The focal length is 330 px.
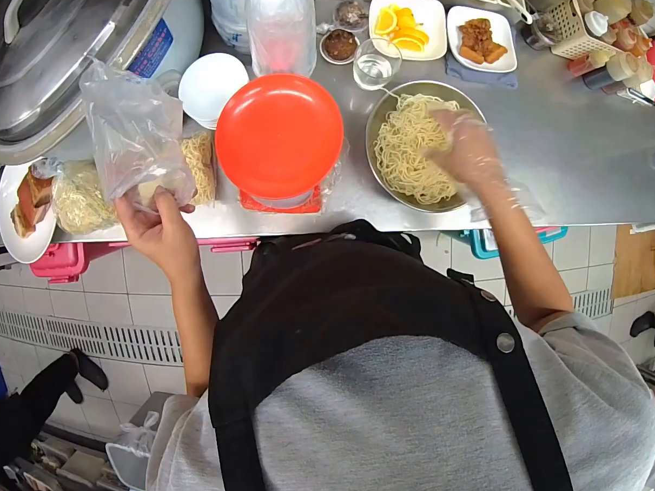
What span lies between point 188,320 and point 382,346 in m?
0.225

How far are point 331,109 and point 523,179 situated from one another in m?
0.455

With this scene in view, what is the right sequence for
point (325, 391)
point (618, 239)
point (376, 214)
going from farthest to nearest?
1. point (618, 239)
2. point (376, 214)
3. point (325, 391)

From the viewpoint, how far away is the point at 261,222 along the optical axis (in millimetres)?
597

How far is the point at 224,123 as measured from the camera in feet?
1.304

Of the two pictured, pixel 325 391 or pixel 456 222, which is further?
pixel 456 222

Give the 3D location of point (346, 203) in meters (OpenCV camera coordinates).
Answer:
(0.033, -0.074, 0.582)

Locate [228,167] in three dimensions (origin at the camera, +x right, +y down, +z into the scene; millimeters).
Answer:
(-131, -99, 411)

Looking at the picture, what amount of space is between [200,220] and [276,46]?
35.6cm

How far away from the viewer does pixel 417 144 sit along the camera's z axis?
0.498 metres

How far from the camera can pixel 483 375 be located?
0.620 feet

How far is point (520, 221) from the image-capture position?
35.4 centimetres

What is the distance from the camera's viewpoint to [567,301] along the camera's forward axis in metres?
0.344

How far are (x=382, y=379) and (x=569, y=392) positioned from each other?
0.129 m

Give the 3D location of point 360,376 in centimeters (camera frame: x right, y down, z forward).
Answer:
(1.9, 8.7, 20.9)

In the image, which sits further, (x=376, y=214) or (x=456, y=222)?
(x=456, y=222)

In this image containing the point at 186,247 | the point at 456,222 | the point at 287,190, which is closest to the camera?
the point at 186,247

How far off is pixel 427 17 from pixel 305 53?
0.316 meters

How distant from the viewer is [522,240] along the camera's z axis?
353mm

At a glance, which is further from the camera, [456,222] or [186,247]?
[456,222]

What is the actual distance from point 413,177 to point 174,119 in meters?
0.378

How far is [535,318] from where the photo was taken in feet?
1.196

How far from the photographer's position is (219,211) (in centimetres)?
59.5
